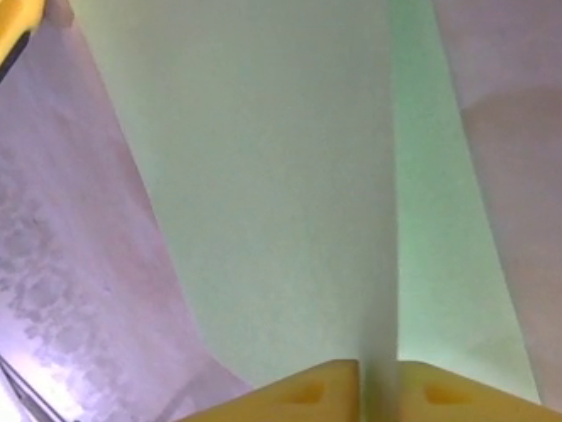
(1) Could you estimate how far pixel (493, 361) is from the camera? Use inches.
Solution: Pixel (493, 361) sits about 3.8 inches away.
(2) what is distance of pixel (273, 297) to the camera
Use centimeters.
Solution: Roughly 14.5 centimeters from the viewpoint.
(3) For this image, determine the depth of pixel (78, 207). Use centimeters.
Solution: Its depth is about 22.9 centimeters.
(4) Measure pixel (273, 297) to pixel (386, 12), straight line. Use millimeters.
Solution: Straight line: 80 millimeters.
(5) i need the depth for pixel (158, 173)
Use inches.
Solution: Maybe 6.3 inches.
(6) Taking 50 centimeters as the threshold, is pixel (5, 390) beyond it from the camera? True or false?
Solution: True.
